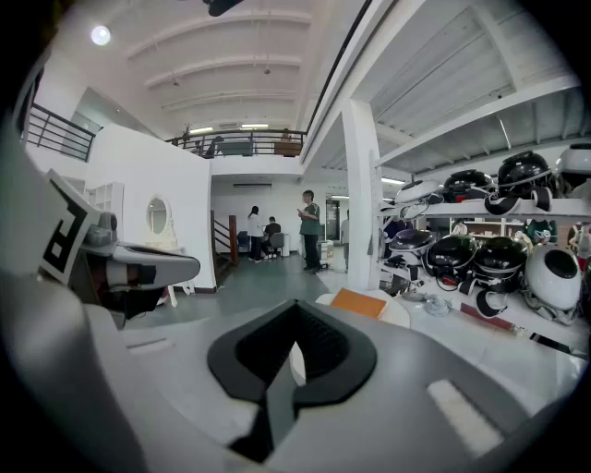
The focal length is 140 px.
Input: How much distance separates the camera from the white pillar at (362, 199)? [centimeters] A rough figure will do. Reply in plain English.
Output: Measured from the camera, the white pillar at (362, 199) is 111 cm away.
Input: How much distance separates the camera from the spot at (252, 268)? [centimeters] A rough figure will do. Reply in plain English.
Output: Measured from the camera, the spot at (252, 268) is 316 cm away.
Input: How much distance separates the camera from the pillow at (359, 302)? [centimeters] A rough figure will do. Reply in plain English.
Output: Measured from the camera, the pillow at (359, 302) is 90 cm away.
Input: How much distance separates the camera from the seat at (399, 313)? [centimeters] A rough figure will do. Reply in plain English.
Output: Measured from the camera, the seat at (399, 313) is 71 cm away.
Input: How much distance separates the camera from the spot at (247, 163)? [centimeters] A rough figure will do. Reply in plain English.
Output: Measured from the camera, the spot at (247, 163) is 310 cm away.
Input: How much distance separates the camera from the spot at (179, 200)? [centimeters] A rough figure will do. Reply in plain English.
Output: Measured from the camera, the spot at (179, 200) is 169 cm away.
